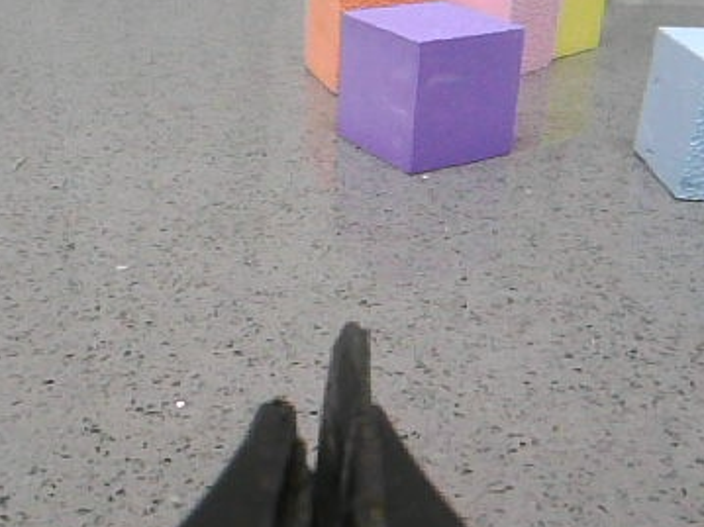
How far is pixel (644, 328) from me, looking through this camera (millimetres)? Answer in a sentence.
From the lens, pixel (644, 328) is about 311 mm away.
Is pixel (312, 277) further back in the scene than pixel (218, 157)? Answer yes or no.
No
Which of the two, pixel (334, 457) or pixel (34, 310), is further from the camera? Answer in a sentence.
Between pixel (334, 457) and pixel (34, 310), the greater distance from the camera belongs to pixel (34, 310).
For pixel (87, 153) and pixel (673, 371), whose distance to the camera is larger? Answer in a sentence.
From the camera's viewpoint, the farther of pixel (87, 153) and pixel (673, 371) is pixel (87, 153).
